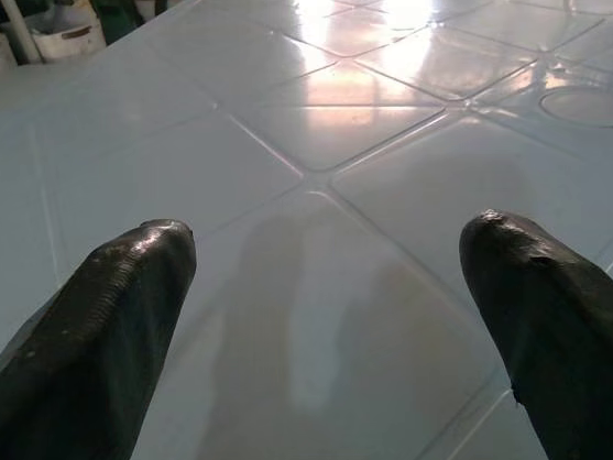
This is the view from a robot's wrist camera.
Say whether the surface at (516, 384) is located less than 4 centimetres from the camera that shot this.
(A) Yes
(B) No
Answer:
(B) No
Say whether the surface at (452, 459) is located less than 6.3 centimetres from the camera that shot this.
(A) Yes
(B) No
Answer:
(B) No
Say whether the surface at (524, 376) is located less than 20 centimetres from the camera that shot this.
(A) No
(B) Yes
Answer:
(B) Yes
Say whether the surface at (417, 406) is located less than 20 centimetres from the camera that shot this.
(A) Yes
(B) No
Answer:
(A) Yes
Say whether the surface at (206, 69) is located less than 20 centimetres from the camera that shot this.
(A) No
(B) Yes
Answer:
(A) No
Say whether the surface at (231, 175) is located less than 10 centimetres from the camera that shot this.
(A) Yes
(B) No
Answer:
(B) No
